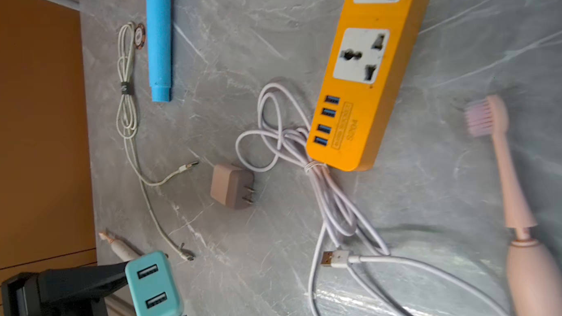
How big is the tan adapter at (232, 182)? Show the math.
Physical size ≈ 4.5 cm
Edges: (229, 208), (235, 166)
Size in the image = √((235 − 229)² + (208 − 166)²) = 42 px
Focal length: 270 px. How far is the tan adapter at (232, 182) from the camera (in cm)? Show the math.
Depth = focal length × physical size / size in the image = 270 × 4.5 / 42 = 28.9 cm
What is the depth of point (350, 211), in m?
0.241
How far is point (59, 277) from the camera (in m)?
0.188
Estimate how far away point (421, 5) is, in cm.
18.9
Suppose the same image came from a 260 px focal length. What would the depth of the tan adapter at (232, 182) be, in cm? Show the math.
Depth = focal length × physical size / size in the image = 260 × 4.5 / 42 = 27.9 cm
